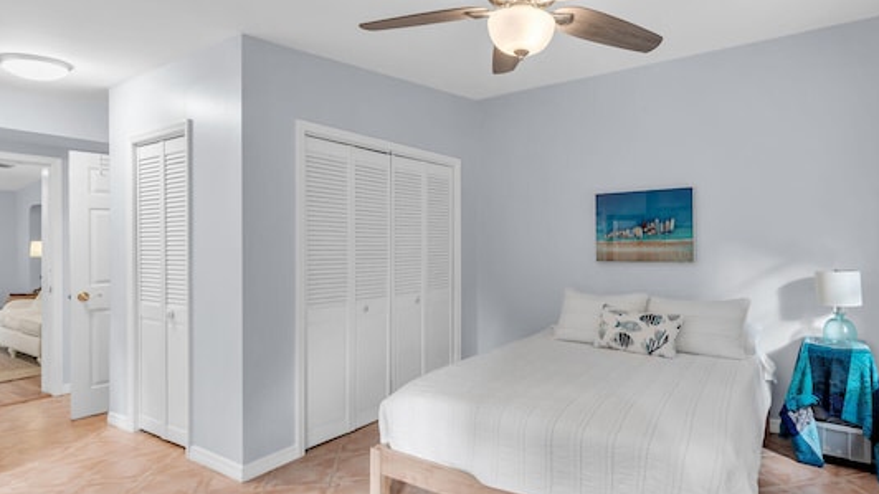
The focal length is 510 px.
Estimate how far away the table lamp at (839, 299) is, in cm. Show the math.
Opposite edges: (838, 269), (845, 344)
True size ≈ 42.1 cm
Size in pixels = √((845 - 838)² + (344 - 269)²) = 75 px
Distance = focal length · true size / size in pixels = 510 · 42.1 / 75 = 286.3 cm
